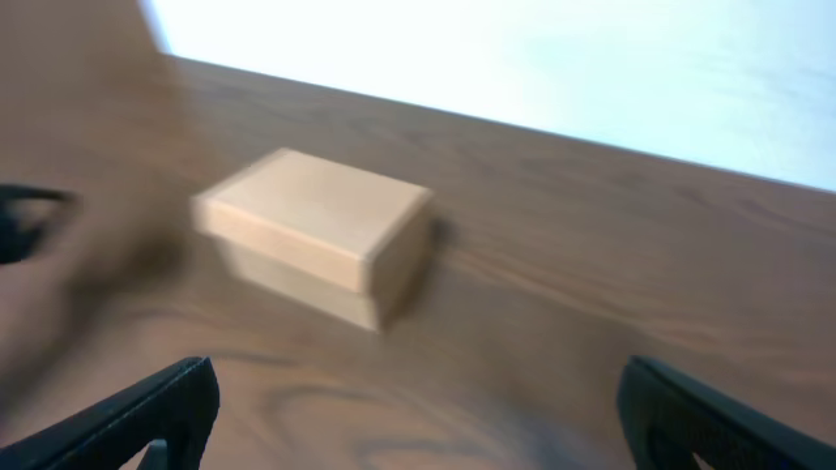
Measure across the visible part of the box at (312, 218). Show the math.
Real span ~ 15.9 cm
Edge pixels: (283, 293), (335, 163)
Span in pixels = sqrt((335 - 283)**2 + (293 - 163)**2) = 140 px
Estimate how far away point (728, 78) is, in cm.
57.6
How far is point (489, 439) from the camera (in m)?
0.371
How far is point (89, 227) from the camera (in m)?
0.585
